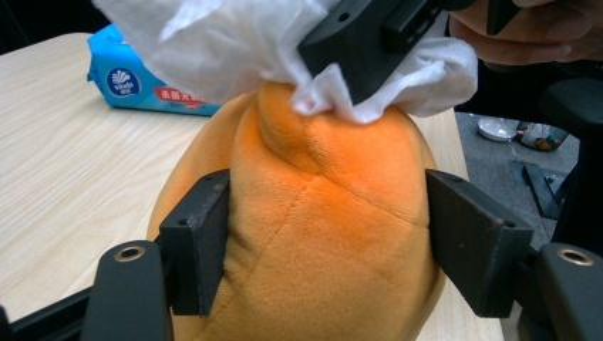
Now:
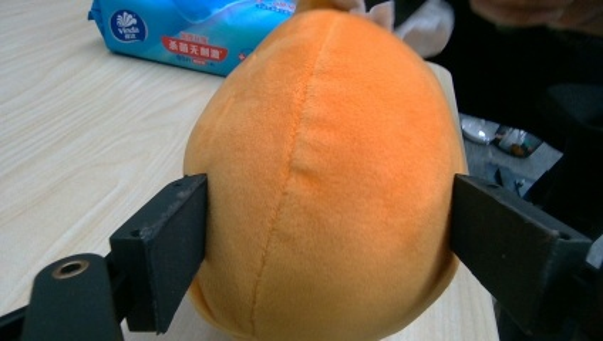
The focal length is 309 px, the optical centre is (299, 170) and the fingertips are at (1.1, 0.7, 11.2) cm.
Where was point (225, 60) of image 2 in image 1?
[215, 102]
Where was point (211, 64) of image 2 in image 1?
[202, 107]
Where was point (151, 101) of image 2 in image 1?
[147, 151]
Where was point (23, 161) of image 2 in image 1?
[27, 225]
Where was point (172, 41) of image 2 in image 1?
[164, 91]
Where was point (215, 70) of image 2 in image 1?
[207, 112]
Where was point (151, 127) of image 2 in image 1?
[147, 177]
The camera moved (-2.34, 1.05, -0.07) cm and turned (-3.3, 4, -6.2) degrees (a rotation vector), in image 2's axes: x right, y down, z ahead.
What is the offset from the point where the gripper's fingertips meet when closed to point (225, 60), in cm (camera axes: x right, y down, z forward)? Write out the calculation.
In image 1: (215, 102)
Lens distortion: small
Corrected for the turn = (215, 102) rotated by (3.3, -4, 6.2) degrees = (199, 71)
Parallax in x = 199 − 225 = -26 px
Pixels from centre = 199 − 299 = -100 px
Depth = (focal length × move right − pixels from centre × move ahead) ÷ parallax = (309 × (-2.34) − (-100) × (-0.07)) ÷ (-26) = (-723.06 − 7) ÷ (-26) = -730.06 ÷ (-26) = 28.1 cm
Right of the camera = (x − centre x) × depth ÷ focal length = (225 − 299) × 28.1 ÷ 309 = -6.7 cm
Down from the camera = (y − centre y) × depth ÷ focal length = (60 − 170) × 28.1 ÷ 309 = -10.0 cm
Offset = (right, down, depth) − fingertips = (-6.7, -10.0, 28.1) − (1.1, 0.7, 11.2) = (-7.8, -10.7, 16.9) cm
Between the fingers? no
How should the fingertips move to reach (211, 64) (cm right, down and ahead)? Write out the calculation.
In image 1: (202, 107)
Lens distortion: small
Corrected for the turn = (202, 107) rotated by (3.3, -4, 6.2) degrees = (185, 75)
Parallax in x = 185 − 211 = -26 px
Pixels from centre = 185 − 299 = -114 px
Depth = (focal length × move right − pixels from centre × move ahead) ÷ parallax = (309 × (-2.34) − (-114) × (-0.07)) ÷ (-26) = (-723.06 − 7.98) ÷ (-26) = -731.04 ÷ (-26) = 28.1 cm
Right of the camera = (x − centre x) × depth ÷ focal length = (211 − 299) × 28.1 ÷ 309 = -8.0 cm
Down from the camera = (y − centre y) × depth ÷ focal length = (64 − 170) × 28.1 ÷ 309 = -9.6 cm
Offset = (right, down, depth) − fingertips = (-8.0, -9.6, 28.1) − (1.1, 0.7, 11.2) = (-9.1, -10.3, 16.9) cm
Between the fingers? no
